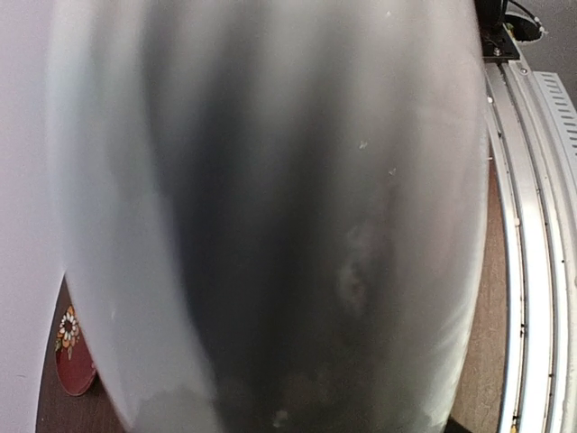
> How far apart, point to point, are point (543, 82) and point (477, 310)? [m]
0.309
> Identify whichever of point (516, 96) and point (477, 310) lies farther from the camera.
point (516, 96)
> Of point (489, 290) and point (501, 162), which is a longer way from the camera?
point (501, 162)
